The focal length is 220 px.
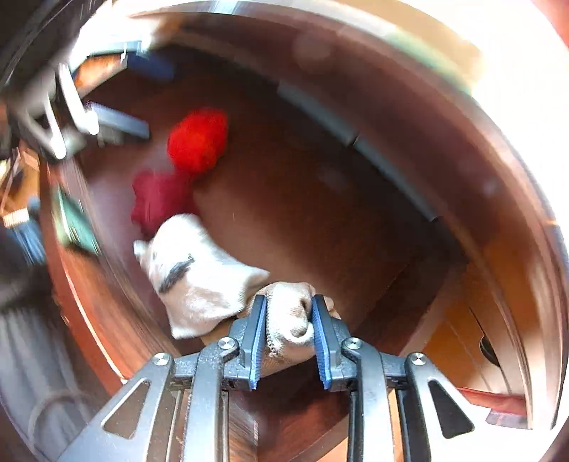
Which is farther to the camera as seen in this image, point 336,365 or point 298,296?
point 298,296

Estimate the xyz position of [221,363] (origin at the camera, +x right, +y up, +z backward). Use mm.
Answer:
(-22, -40, -63)

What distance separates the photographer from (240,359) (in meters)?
0.070

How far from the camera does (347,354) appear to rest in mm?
71

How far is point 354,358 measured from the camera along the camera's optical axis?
2.70 inches

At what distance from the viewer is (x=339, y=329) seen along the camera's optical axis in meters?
0.088

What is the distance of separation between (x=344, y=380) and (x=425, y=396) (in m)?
0.028

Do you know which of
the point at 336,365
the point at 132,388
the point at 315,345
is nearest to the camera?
the point at 132,388

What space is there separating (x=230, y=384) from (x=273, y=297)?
53mm

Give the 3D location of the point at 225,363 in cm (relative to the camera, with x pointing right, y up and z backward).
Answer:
(-2.2, -4.2, -6.7)

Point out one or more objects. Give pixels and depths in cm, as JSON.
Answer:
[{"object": "rolled white garment", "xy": [288, 316], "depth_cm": 9.9}]

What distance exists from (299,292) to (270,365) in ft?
0.137

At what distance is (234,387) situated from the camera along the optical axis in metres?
0.061

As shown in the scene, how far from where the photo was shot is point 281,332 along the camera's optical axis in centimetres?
9.4

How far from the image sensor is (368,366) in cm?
6.0

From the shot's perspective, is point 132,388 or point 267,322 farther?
point 267,322

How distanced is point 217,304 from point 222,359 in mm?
47

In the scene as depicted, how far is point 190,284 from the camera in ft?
0.360
